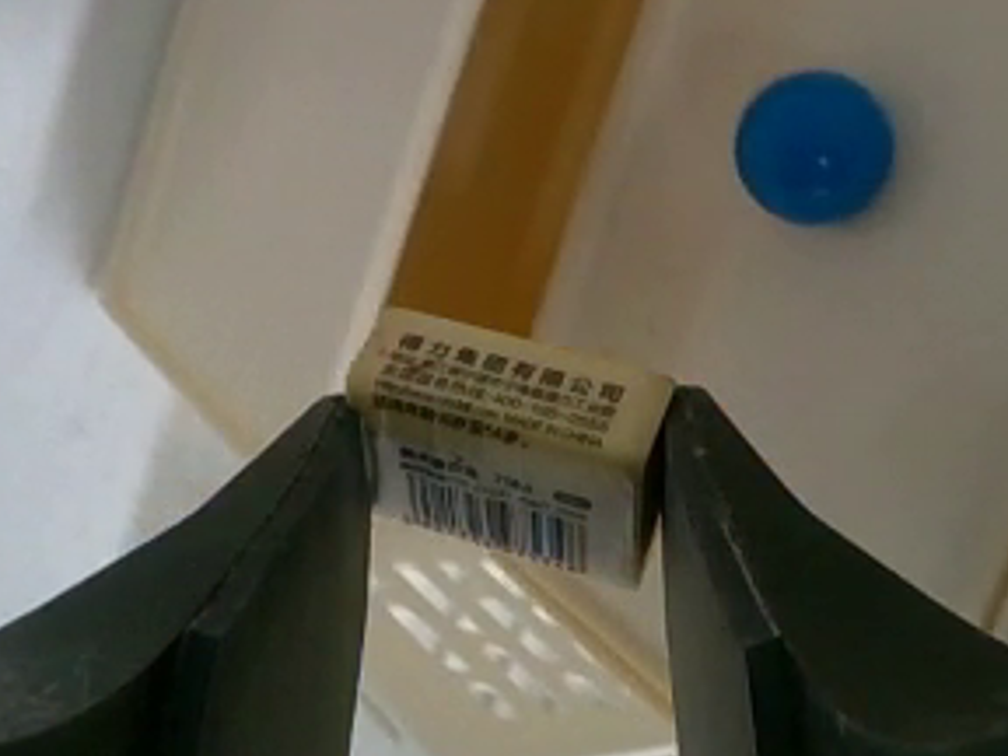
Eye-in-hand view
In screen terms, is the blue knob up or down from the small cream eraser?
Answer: Up.
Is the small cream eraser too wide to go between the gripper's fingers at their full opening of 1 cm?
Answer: Yes.
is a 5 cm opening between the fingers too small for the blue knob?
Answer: No.
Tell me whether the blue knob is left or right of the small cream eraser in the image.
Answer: Right.
